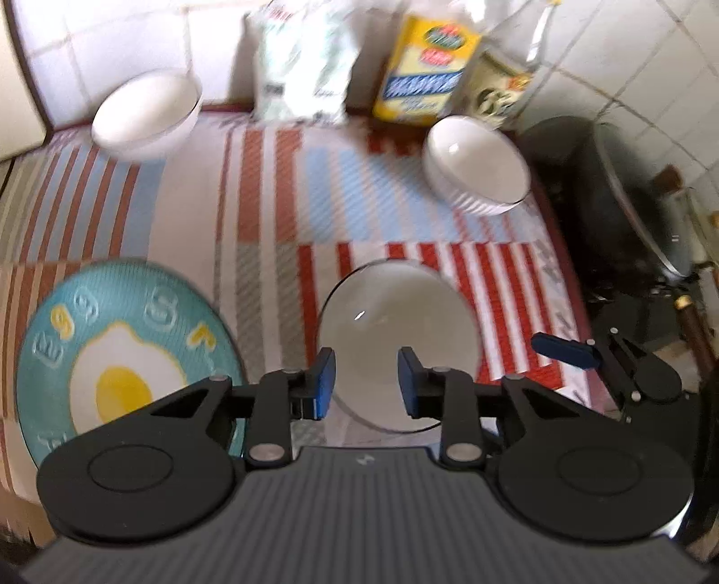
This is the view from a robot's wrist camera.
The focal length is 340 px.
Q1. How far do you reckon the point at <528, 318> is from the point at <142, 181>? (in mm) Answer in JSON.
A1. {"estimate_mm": 423}

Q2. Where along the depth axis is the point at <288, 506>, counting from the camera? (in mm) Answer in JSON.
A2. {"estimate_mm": 46}

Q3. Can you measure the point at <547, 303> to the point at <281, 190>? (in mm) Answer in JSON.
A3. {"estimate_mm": 307}

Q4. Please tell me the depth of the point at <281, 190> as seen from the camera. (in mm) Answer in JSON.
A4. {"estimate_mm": 305}

